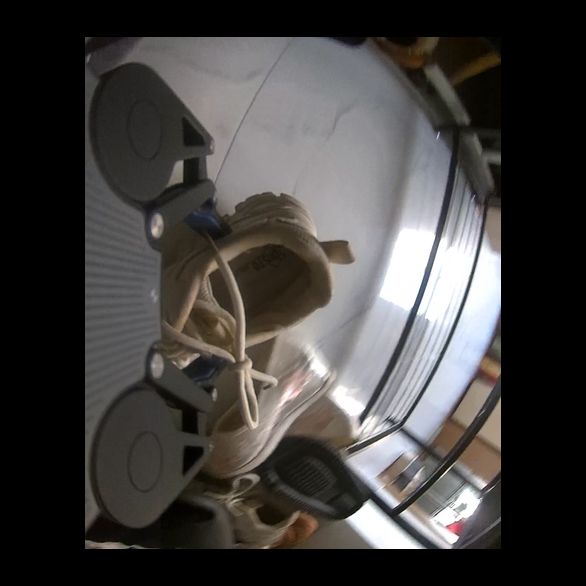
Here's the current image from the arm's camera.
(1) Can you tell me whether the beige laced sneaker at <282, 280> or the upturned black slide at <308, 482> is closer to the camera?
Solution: beige laced sneaker
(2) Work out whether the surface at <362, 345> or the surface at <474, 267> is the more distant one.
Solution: surface at <474, 267>
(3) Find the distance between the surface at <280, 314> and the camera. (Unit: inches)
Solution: 5.4
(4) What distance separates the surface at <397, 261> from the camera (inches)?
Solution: 14.7
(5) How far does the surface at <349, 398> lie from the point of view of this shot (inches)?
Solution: 17.5
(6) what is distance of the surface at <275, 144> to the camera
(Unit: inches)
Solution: 8.4
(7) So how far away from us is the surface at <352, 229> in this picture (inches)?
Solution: 11.9
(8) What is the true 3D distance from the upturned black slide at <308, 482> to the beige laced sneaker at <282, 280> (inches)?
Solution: 12.9
